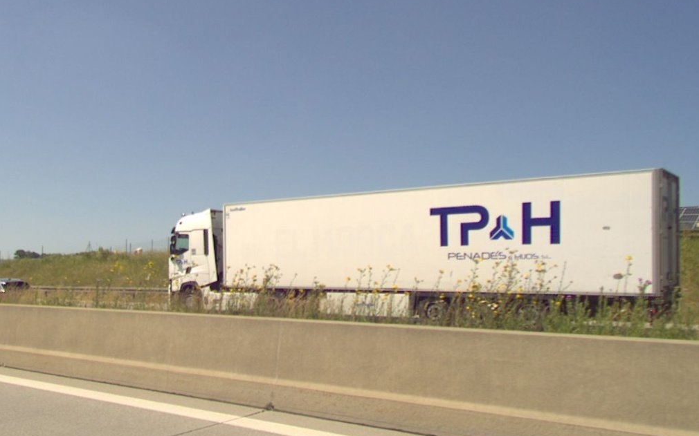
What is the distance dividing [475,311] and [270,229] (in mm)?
18662

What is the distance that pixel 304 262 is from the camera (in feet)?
74.2

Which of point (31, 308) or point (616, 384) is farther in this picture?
point (31, 308)

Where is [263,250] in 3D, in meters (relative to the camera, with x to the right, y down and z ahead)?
(-3.08, 1.14, 24.60)

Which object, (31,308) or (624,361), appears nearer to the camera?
(624,361)

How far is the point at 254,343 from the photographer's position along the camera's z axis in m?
7.15

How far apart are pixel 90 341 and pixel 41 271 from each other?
4625 centimetres

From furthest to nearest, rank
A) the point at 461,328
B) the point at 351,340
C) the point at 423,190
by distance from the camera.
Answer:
the point at 423,190
the point at 461,328
the point at 351,340

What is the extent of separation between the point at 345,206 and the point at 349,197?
280mm

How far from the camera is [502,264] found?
24.0 feet

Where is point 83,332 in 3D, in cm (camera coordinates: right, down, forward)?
(-349, 146, 861)

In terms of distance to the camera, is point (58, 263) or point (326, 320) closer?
point (326, 320)

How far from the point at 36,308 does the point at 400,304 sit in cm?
546

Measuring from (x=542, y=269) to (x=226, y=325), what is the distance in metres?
3.22

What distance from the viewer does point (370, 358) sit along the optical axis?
6.47m

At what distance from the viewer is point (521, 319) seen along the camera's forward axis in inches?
248

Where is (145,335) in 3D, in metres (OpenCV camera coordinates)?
(-2.45, 1.37, 8.02)

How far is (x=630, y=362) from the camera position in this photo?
17.7 feet

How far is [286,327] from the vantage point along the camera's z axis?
22.9 feet

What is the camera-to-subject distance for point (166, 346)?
7.82 m

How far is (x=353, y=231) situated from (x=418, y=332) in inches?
609

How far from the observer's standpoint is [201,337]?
7545 millimetres

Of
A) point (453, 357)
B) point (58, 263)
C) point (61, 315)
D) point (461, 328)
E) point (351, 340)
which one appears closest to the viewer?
point (453, 357)
